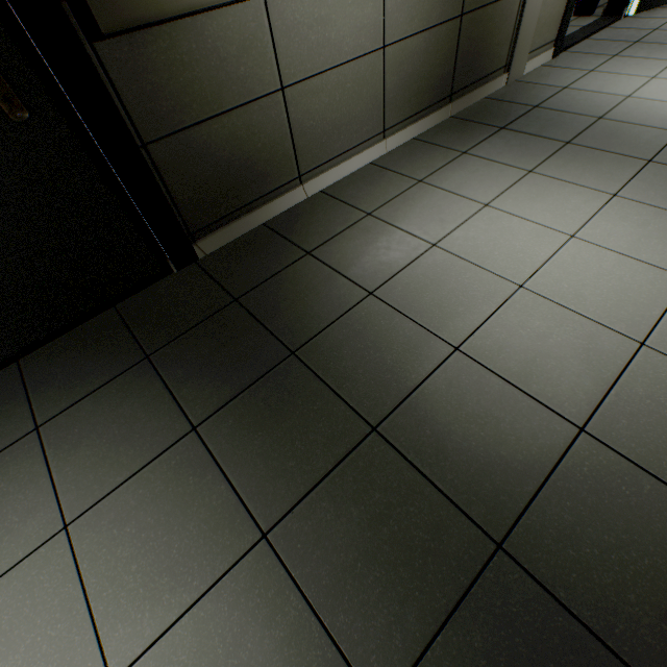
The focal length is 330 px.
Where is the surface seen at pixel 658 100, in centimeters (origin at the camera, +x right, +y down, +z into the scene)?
(255, -183, 262)

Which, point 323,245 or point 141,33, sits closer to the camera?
point 141,33

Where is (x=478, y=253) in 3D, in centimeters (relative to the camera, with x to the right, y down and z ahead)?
(77, -42, 176)

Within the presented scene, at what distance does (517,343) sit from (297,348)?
37.0 inches

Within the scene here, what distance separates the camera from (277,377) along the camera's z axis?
143cm

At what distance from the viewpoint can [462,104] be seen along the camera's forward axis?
9.55 feet

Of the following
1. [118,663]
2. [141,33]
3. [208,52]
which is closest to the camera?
[118,663]

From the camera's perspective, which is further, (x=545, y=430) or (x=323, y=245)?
(x=323, y=245)

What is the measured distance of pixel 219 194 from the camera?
1916 mm

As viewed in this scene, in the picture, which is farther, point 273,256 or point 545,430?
point 273,256

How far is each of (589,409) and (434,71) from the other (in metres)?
2.61

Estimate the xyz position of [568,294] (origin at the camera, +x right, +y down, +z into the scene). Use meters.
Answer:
(1.07, -0.18, 1.52)

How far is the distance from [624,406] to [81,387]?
2203 mm

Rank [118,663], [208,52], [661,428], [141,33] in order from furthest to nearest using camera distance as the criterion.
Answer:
[208,52], [141,33], [661,428], [118,663]

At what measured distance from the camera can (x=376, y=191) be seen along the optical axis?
227 cm

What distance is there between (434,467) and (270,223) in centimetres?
175

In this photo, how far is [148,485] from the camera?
1205mm

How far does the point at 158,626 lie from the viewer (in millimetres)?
949

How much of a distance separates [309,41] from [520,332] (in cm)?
186

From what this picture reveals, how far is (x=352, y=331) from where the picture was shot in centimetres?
153

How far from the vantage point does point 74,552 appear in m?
1.09

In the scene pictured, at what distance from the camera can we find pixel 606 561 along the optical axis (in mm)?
922

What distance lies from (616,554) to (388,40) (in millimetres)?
2777
